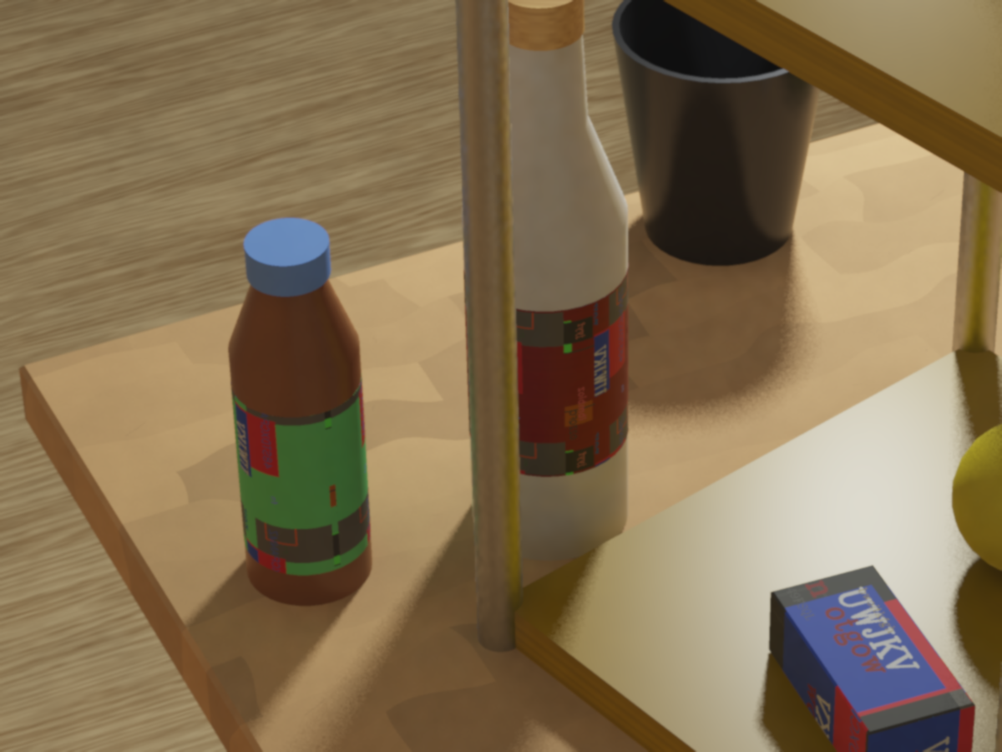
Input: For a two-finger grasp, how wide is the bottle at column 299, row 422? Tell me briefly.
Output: 0.05 m, roughly.
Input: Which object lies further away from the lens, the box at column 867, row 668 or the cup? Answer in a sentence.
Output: I'd go with the cup.
